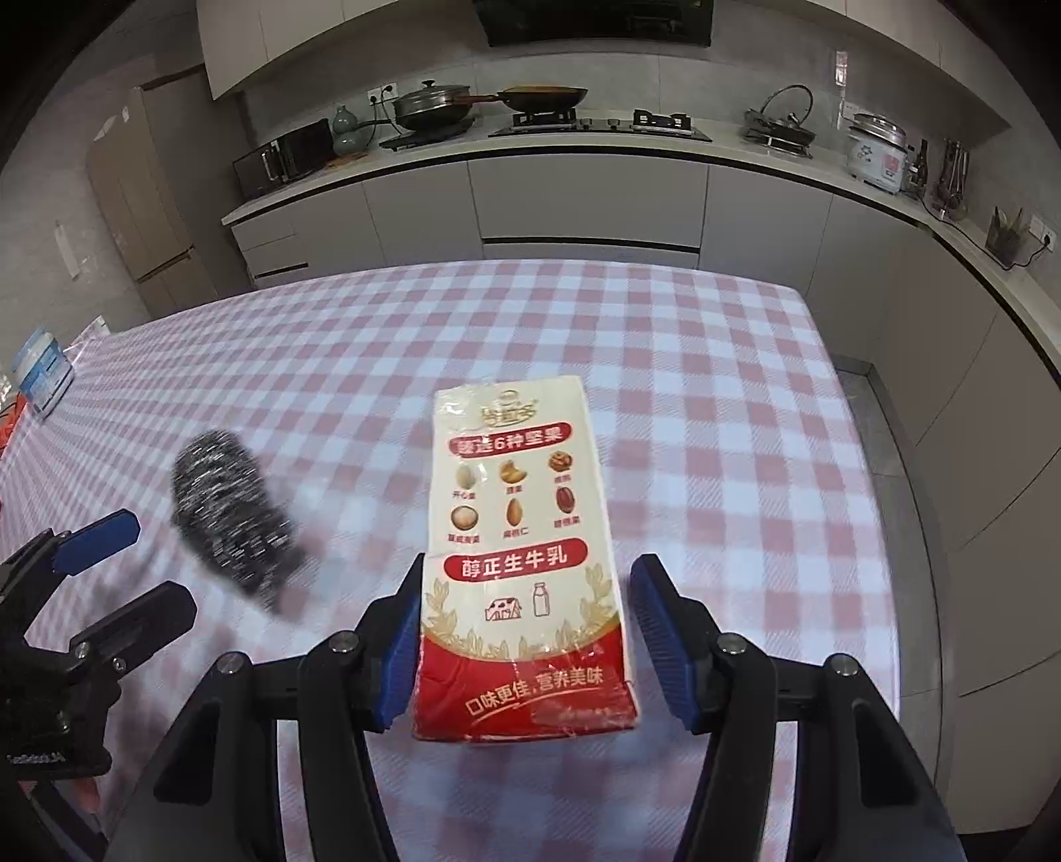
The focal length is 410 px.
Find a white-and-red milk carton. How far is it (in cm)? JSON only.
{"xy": [524, 531], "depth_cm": 9.8}
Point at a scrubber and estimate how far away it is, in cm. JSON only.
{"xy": [226, 518], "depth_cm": 11.3}
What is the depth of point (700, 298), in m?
0.217
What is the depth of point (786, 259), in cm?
107.8
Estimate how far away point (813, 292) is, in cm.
113.5
